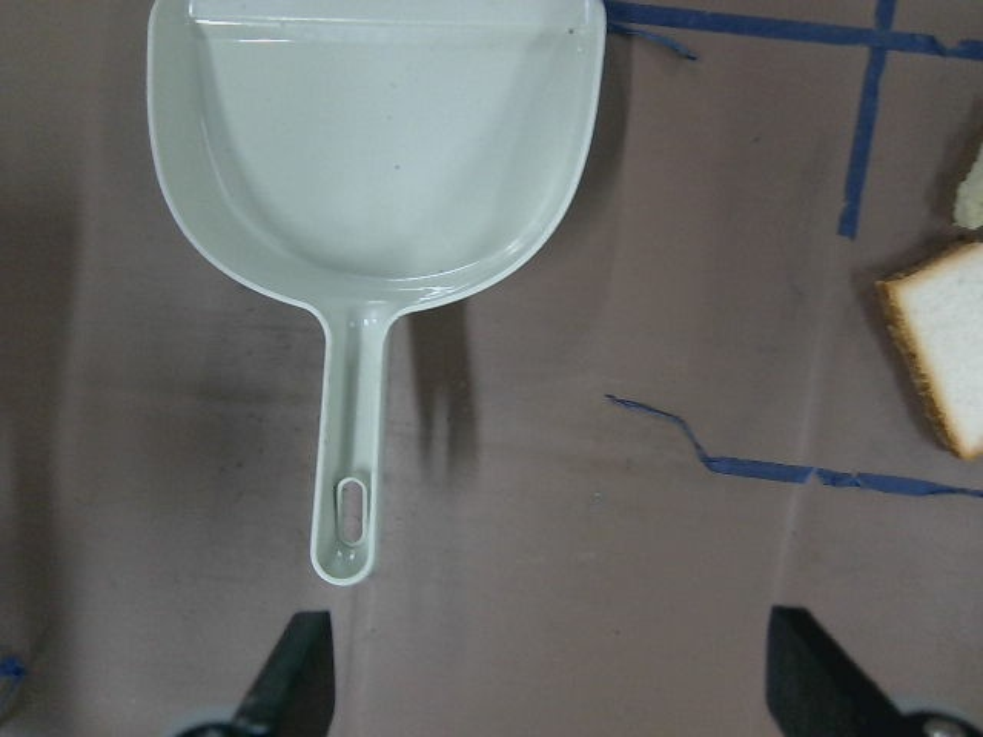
Input: Before grasping the handle, should you move the gripper right?
Output: no
Input: The pale green dustpan: how far above or below the gripper axis, as the wrist camera sees it? Report lengths in cm. Spell it out.
Output: fifteen centimetres up
Input: How far does the hand need to go straight ahead to be even with the pale green dustpan? Report lengths in cm. Spell it out.
Output: twenty-five centimetres
Input: Along the approach vector, what's the offset from the TCP to the handle? Report lengths in cm. Spell it out.
Output: eighteen centimetres
